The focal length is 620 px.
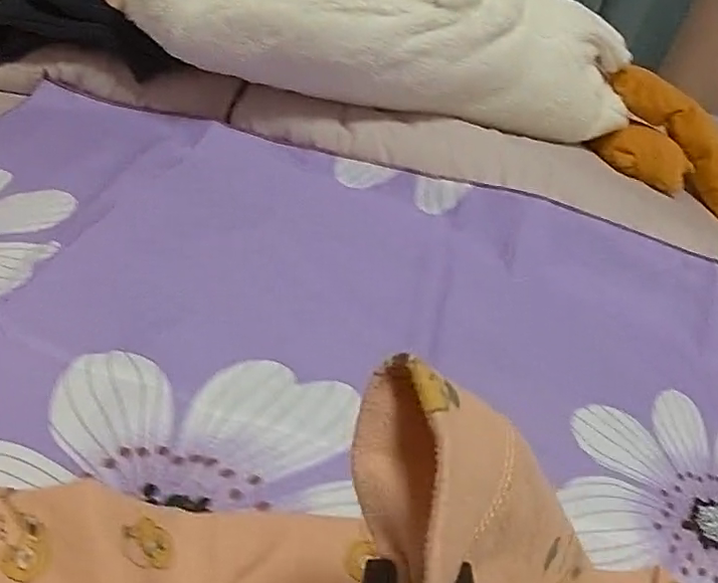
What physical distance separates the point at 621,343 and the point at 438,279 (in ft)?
0.520

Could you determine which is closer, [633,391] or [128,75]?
[633,391]

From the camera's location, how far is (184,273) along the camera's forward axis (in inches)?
16.01

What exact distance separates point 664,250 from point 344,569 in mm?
416

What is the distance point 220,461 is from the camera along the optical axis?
294mm

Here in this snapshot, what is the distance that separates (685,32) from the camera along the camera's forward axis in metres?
1.096

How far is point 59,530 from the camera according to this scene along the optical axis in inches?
8.95

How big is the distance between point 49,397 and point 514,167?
16.85 inches

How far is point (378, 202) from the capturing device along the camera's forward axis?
1.770ft

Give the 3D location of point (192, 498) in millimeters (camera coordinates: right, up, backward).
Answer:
(-81, -94, -274)

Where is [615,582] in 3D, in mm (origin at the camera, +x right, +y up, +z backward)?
(138, -152, -283)

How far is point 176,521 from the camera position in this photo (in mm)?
256

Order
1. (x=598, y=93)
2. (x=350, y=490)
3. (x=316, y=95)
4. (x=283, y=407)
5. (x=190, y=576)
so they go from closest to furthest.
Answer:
(x=190, y=576), (x=350, y=490), (x=283, y=407), (x=316, y=95), (x=598, y=93)

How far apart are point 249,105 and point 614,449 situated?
1.459ft

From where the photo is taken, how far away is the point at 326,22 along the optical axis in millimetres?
484

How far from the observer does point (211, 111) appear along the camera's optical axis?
580 millimetres

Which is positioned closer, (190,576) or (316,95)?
(190,576)

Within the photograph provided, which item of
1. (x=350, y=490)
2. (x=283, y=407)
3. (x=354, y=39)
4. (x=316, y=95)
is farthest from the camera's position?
(x=316, y=95)

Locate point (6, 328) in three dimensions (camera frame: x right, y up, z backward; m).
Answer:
(-0.212, -0.011, -0.329)

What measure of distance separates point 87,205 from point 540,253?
37.2 centimetres

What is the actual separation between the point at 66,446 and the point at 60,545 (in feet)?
0.209

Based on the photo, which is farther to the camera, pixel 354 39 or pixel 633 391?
pixel 354 39

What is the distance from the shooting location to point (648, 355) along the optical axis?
468 mm
